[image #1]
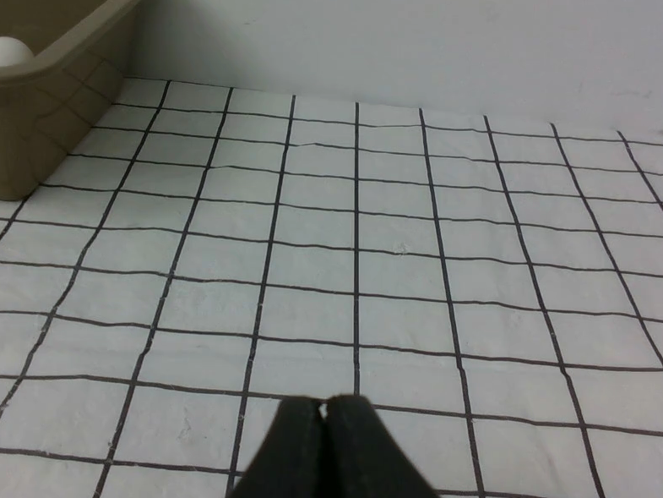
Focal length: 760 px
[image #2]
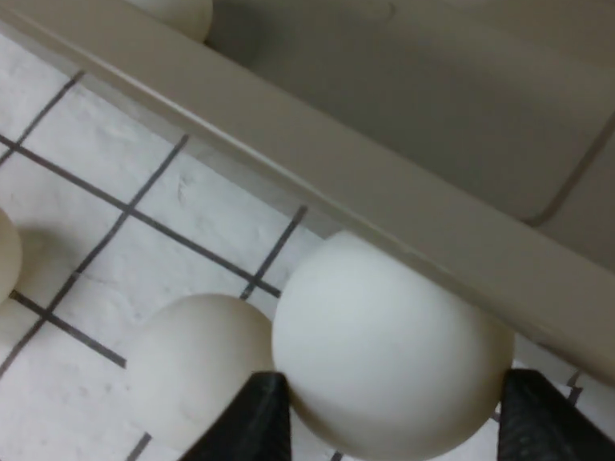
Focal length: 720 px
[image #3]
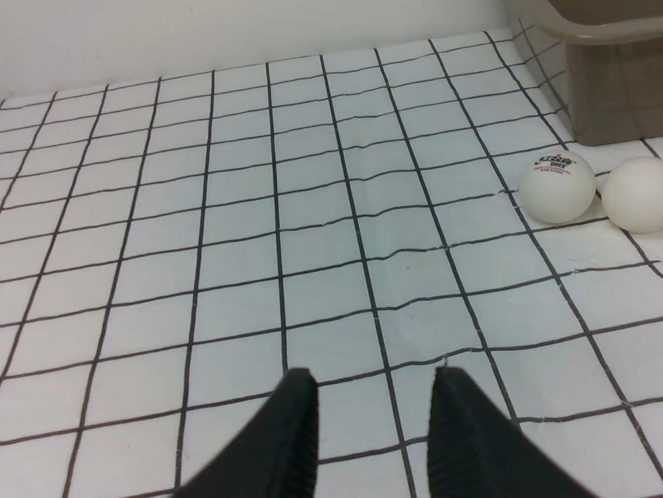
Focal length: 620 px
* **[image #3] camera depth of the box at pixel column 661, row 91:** 35.7cm
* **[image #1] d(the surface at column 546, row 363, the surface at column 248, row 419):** 14.4cm
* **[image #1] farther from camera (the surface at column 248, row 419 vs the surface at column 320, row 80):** The surface at column 320, row 80
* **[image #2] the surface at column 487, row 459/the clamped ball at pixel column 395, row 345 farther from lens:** The surface at column 487, row 459
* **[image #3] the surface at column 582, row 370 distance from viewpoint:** 26.9cm
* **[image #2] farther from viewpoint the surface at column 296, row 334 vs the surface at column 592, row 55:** The surface at column 592, row 55
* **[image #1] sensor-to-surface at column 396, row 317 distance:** 37.8cm
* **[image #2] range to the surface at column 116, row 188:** 23.9cm
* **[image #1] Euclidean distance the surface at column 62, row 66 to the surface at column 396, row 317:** 20.8cm
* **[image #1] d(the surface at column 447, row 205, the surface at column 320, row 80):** 16.9cm
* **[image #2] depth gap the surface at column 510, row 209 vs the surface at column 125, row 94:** 7.7cm
